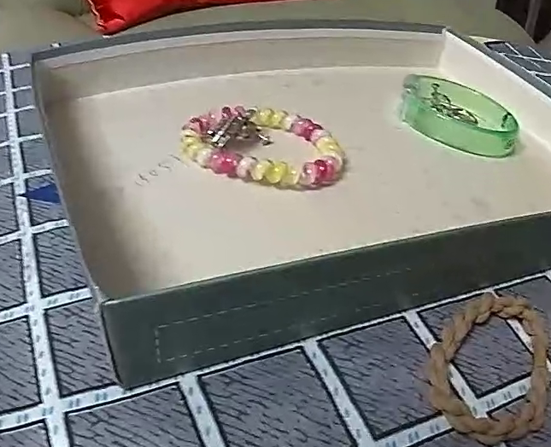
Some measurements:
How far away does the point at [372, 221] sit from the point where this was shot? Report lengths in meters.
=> I'd estimate 0.207 meters.
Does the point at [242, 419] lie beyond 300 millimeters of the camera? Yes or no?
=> no
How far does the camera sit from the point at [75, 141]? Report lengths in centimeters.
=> 24.1 centimeters.
